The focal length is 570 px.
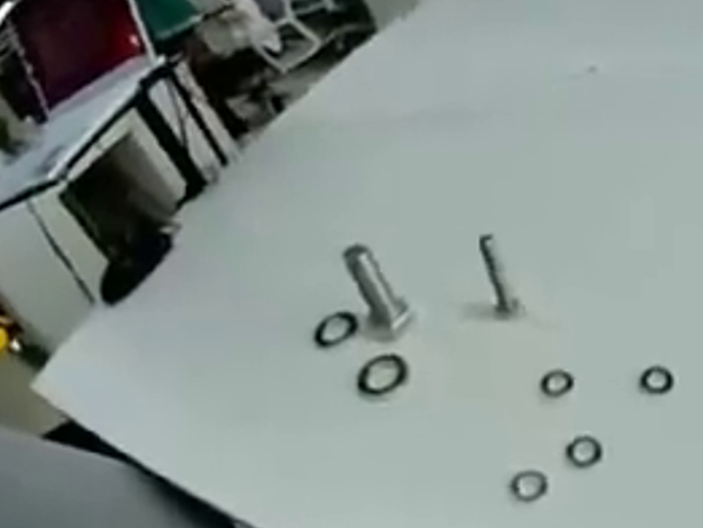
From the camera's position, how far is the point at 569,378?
30.2 cm

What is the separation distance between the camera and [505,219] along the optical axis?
0.443m

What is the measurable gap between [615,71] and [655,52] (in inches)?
2.88

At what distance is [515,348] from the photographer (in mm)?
337

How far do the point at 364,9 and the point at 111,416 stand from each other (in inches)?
143.25

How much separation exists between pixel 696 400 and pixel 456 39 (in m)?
0.748

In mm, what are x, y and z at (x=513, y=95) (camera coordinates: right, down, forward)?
(183, -198, 620)

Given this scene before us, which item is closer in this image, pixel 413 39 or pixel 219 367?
pixel 219 367

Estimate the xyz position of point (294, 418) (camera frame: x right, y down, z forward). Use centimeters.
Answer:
(-3.8, 10.3, 37.1)

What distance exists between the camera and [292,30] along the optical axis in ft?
9.467

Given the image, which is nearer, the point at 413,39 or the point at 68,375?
the point at 68,375

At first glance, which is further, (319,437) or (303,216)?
(303,216)

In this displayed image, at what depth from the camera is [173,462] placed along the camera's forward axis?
389mm

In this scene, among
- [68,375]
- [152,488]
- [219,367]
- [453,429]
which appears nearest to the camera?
[453,429]

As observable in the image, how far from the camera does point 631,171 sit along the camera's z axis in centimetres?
42.5

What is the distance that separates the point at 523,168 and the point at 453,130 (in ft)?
0.452

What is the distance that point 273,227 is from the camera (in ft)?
1.969

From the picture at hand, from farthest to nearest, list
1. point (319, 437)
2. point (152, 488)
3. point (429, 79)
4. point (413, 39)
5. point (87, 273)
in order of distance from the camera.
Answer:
1. point (87, 273)
2. point (413, 39)
3. point (429, 79)
4. point (152, 488)
5. point (319, 437)

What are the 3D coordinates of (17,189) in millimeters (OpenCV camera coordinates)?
(-471, -123, 711)

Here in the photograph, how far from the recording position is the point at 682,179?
39.3cm

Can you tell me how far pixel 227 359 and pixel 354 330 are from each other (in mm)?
116

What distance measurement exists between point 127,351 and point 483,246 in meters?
0.383

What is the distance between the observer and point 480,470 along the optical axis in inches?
11.16
